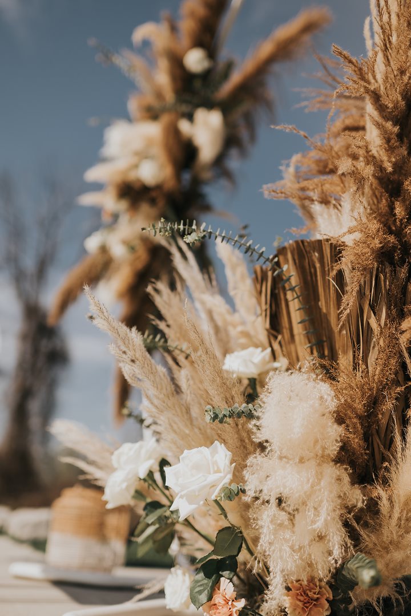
[INFO] the dried pampas grass at pixel (299,484) ↔ the eucalyptus sprig at pixel (248,248) distance: 11.7 inches
[INFO] the dried pampas grass at pixel (299,484) depth from viewpoint: 35.7 inches
[INFO] how much farther the white plate at pixel (87,576) is than the eucalyptus sprig at pixel (248,248): 20.9 inches
[INFO] closest between the spot at (287,483) and the spot at (133,294): The spot at (287,483)
[INFO] closest to lens, the spot at (293,417) or the spot at (166,164): The spot at (293,417)
